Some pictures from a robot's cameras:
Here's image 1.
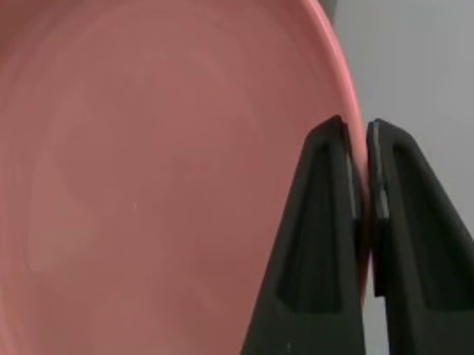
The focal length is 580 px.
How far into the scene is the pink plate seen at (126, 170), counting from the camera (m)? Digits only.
0.178
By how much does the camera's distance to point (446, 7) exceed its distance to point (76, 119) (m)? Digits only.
0.134
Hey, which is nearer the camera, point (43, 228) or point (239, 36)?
point (239, 36)
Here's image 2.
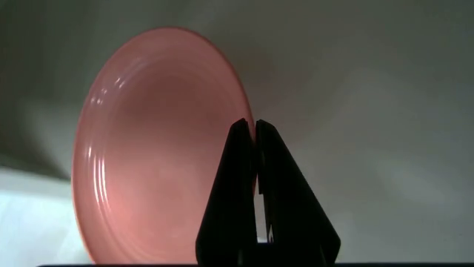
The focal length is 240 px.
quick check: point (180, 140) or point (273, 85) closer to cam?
point (180, 140)
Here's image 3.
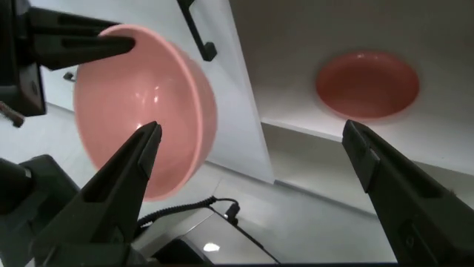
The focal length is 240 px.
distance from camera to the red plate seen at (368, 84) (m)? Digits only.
0.439
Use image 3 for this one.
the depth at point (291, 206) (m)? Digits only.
0.737
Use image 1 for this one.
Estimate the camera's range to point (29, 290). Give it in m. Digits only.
0.196
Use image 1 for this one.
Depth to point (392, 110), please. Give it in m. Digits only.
0.397
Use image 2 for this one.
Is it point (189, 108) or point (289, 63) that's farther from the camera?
point (289, 63)
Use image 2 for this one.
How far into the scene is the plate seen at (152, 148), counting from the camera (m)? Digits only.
0.180
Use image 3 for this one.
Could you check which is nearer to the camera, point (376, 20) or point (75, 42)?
point (75, 42)
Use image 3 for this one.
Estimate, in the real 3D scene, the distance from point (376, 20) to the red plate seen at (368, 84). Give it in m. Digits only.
0.173
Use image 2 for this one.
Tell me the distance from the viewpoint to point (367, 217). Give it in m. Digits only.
0.159
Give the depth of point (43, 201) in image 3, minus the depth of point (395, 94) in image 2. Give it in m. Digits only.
0.270
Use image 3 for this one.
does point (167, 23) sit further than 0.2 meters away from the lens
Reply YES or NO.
YES
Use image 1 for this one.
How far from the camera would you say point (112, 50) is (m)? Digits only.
0.174
